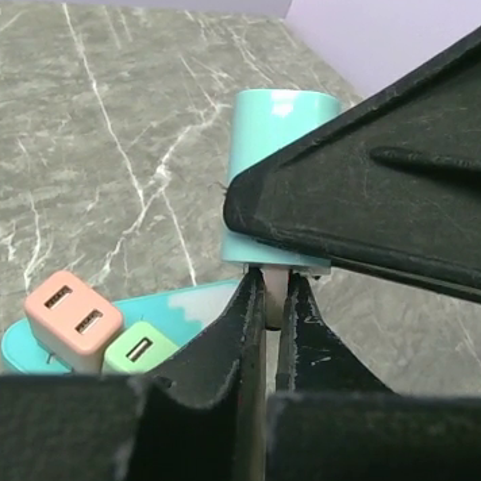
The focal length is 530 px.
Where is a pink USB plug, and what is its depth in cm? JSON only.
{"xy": [74, 322], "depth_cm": 22.9}
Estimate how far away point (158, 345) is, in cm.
23.5
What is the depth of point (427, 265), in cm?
10.3
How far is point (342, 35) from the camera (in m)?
0.765
